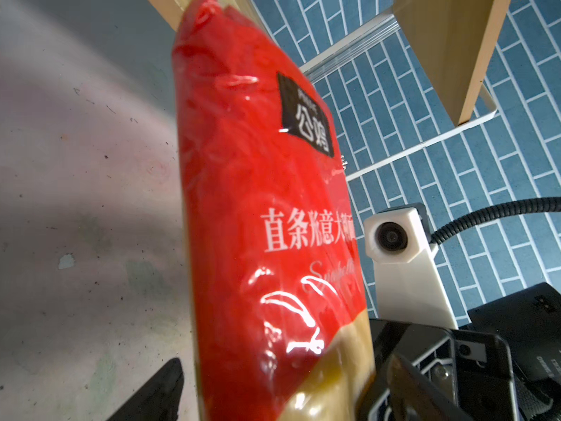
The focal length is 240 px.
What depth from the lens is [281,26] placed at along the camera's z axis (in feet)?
1.942

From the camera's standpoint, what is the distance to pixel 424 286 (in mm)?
141

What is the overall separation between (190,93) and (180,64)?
0.012m

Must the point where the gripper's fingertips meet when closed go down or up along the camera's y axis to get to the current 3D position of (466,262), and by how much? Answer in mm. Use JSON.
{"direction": "down", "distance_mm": 62}

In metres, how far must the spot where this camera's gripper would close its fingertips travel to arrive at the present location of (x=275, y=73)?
0.105

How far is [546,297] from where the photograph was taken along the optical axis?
0.160m

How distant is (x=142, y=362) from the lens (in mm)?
199

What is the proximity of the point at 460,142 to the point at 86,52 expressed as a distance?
723mm

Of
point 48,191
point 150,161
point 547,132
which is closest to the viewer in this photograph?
point 48,191

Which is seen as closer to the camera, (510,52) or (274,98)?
(274,98)

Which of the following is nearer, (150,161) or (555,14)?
(150,161)

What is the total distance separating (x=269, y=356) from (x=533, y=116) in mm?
770

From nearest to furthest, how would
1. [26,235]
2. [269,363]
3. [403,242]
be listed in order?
[269,363] → [403,242] → [26,235]

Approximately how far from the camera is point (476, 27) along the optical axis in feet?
0.618

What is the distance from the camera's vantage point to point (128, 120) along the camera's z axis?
0.941ft

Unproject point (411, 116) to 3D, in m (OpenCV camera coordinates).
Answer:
(0.346, -0.228, 0.637)

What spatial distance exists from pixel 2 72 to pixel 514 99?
32.92 inches

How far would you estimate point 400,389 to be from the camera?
0.076m

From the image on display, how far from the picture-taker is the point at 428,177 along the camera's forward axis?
609mm

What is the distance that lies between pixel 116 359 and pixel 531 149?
809mm

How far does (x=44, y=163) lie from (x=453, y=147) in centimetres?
74.2

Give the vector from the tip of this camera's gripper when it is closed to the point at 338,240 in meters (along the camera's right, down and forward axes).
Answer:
(0.023, -0.047, 0.005)

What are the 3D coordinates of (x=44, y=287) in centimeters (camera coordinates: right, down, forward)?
(-16.5, 5.0, 16.5)

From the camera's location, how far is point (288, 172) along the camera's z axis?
0.269 ft

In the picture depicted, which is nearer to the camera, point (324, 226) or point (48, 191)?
point (324, 226)

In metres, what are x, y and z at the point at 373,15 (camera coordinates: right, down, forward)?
(0.241, -0.465, 0.645)

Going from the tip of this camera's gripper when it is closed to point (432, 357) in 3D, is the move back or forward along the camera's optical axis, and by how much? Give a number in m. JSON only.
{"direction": "forward", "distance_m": 0.025}
